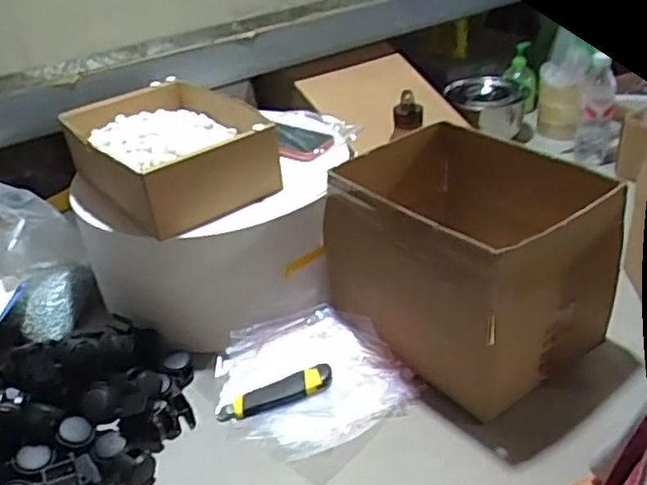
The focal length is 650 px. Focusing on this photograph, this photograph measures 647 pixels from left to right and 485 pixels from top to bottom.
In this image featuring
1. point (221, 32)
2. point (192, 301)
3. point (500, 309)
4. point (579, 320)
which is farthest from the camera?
point (221, 32)

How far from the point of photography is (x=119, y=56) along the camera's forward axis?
110.7 cm

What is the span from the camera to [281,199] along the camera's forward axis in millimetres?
938

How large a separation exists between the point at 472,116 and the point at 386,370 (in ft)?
2.545

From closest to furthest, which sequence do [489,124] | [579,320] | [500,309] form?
[500,309], [579,320], [489,124]

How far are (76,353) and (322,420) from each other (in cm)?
31.9

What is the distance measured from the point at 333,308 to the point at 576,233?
14.56 inches

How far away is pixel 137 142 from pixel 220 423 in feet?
1.340

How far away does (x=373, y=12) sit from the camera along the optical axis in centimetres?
131.7

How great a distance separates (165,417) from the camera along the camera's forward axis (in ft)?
2.671

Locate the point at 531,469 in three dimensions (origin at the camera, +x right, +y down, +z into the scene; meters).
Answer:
(0.238, 0.261, 0.750)

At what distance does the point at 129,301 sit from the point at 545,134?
1049 mm

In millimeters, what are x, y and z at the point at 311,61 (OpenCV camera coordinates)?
(-24, -362, 1304)

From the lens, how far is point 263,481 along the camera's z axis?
0.760 m

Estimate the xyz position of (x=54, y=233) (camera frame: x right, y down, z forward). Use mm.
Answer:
(-414, -13, 1004)

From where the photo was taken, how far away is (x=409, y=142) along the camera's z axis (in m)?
0.954

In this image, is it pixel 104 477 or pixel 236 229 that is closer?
pixel 104 477

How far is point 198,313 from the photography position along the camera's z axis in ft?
3.059

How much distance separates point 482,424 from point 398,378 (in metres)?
0.121

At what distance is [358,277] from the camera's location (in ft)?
3.034

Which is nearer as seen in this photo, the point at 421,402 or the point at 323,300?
the point at 421,402

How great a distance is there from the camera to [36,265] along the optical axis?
41.26 inches

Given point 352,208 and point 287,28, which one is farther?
point 287,28
